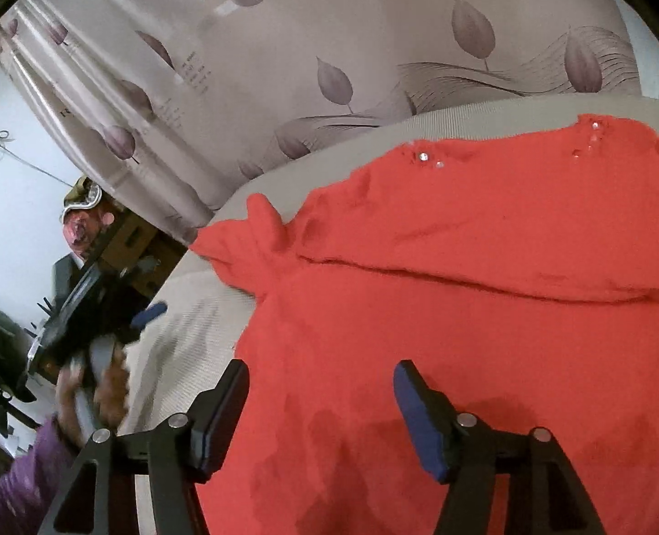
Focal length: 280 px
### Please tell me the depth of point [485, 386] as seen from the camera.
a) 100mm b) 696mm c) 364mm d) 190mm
a

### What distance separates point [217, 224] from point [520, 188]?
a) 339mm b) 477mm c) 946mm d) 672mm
b

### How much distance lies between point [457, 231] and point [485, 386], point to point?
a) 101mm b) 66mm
a

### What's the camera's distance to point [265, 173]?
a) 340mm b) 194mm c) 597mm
c

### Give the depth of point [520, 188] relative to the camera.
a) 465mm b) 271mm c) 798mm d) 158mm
d

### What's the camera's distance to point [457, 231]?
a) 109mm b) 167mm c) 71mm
b

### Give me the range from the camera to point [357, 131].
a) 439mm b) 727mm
a

